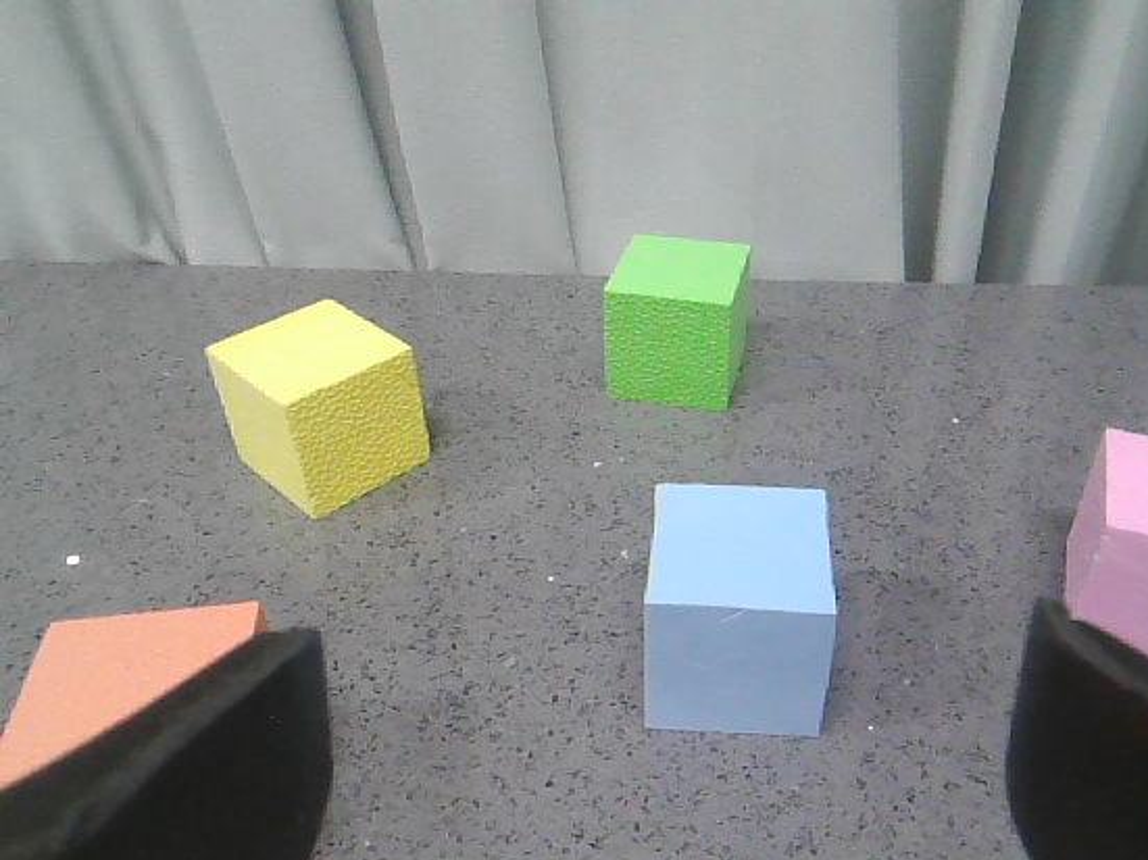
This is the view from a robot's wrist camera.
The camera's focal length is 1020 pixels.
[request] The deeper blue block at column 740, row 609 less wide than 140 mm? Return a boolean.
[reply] true
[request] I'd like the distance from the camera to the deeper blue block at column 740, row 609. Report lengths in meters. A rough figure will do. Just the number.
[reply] 0.31
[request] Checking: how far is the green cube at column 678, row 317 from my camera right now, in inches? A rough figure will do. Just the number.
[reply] 19
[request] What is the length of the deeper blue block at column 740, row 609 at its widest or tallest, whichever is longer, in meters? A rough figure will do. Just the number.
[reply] 0.08
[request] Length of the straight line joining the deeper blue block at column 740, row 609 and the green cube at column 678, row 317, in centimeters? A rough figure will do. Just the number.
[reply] 19
